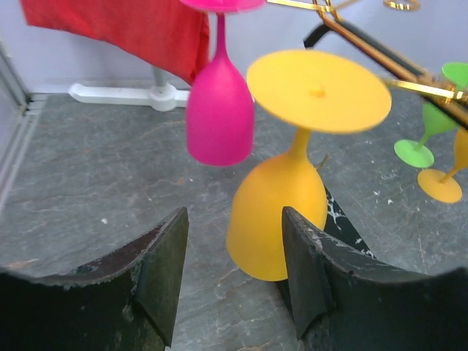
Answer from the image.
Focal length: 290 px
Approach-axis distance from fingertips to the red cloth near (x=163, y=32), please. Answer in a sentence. Moving straight along its axis, the tool tip reaches the level of the red cloth near (x=163, y=32) after 24.1 cm.
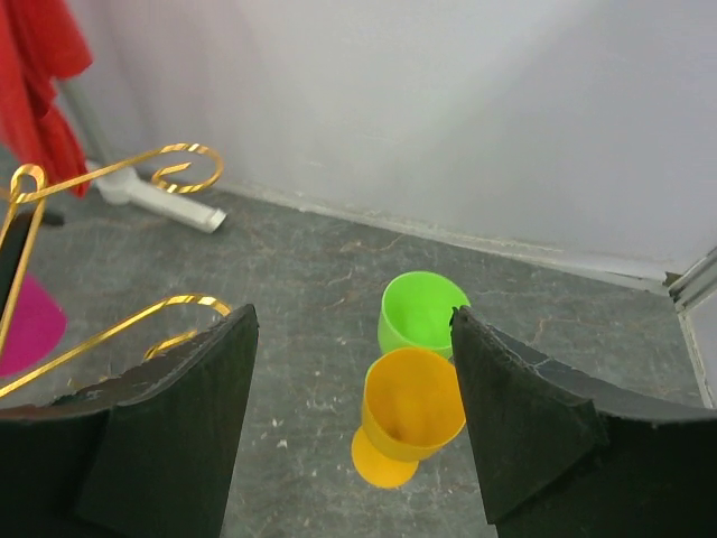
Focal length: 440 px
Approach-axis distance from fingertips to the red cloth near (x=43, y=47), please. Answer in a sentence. Moving straight along its axis, the tool tip reaches the level of the red cloth near (x=43, y=47) after 28.7 cm.
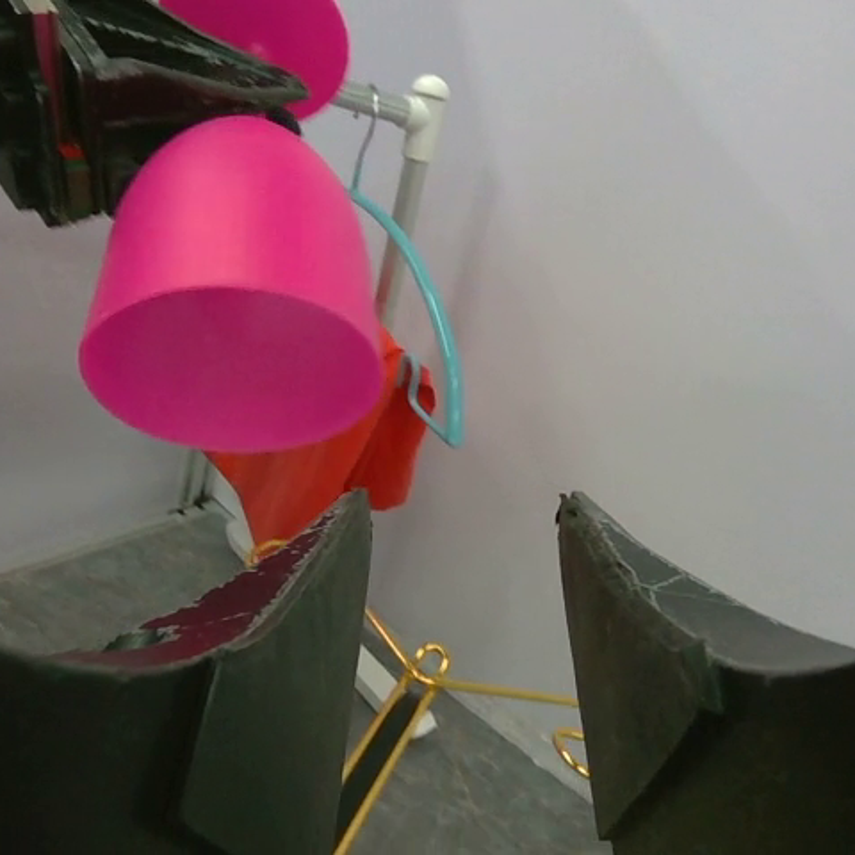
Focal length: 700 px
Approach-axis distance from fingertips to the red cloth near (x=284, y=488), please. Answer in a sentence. Moving straight along its axis, the tool tip reaches the level of the red cloth near (x=284, y=488) after 23.9 cm.
